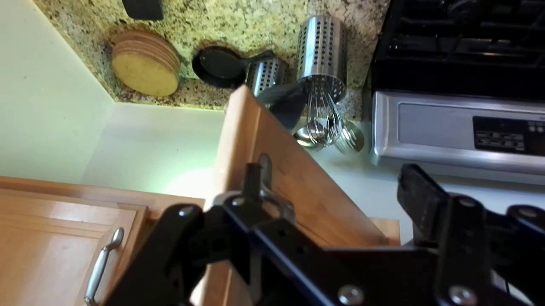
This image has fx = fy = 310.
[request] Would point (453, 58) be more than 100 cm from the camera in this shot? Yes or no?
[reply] No
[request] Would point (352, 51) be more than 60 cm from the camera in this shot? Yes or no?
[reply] Yes
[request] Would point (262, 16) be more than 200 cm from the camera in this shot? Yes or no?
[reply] No
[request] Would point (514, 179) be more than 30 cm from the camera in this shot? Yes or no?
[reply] Yes
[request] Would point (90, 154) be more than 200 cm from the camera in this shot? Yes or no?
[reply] No
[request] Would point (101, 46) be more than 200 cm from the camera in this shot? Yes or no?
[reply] No
